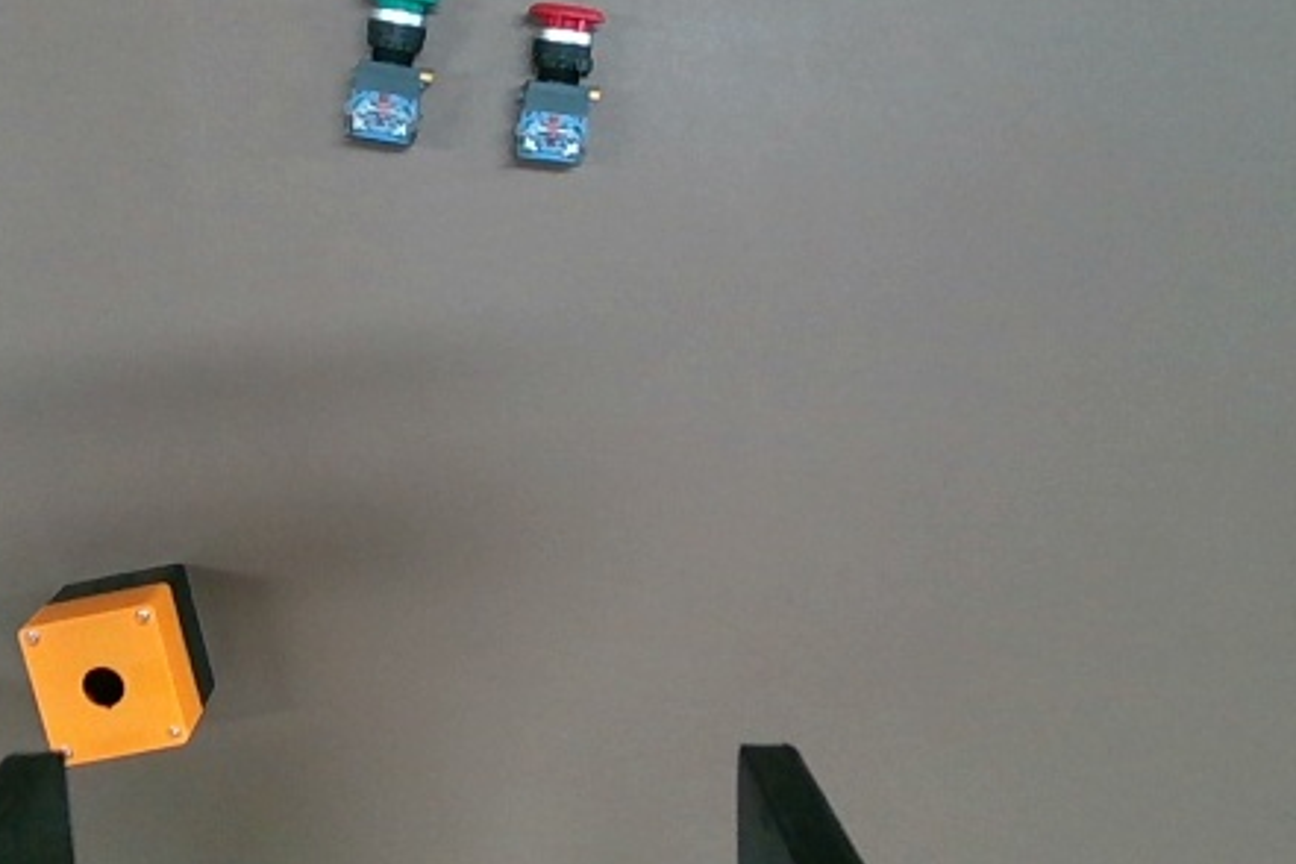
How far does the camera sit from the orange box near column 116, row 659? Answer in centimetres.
57.8cm
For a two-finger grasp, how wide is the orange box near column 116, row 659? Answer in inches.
3.5in
